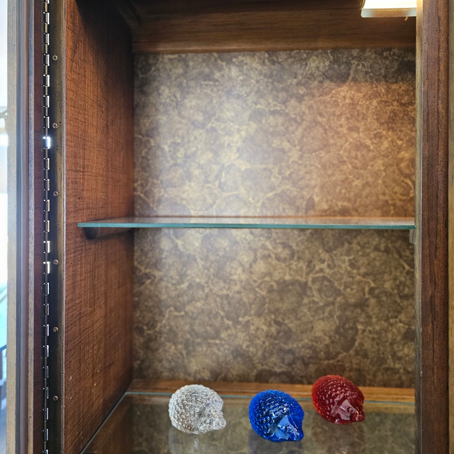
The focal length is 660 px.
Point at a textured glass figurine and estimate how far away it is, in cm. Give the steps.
Position in the image: (196, 409)
Opposite edges: (169, 403), (223, 417)
Size in pixels = √((223 - 169)² + (417 - 403)²) = 56 px
Physical size ≈ 7.4 cm
Distance = focal length · physical size / size in pixels = 660 · 7.4 / 56 = 87.2 cm
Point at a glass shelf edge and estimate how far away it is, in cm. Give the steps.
Position in the image: (245, 224)
Opposite edges: (77, 224), (413, 227)
Size in pixels = √((413 - 77)² + (227 - 224)²) = 336 px
Physical size ≈ 42.6 cm
Distance = focal length · physical size / size in pixels = 660 · 42.6 / 336 = 83.7 cm
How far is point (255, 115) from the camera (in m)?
1.009
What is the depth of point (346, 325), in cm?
100.9
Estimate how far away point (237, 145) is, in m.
1.014
